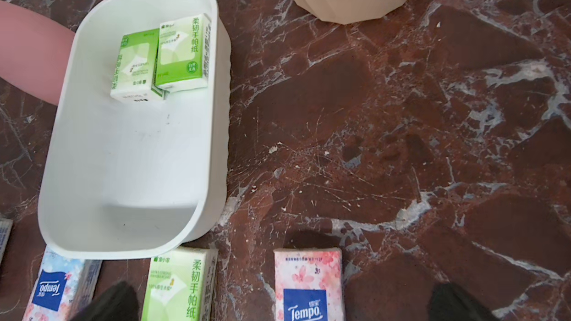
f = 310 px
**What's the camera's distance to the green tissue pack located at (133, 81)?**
330 mm.

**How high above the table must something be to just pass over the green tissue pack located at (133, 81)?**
35 mm.

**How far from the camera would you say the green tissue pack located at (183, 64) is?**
322 mm.

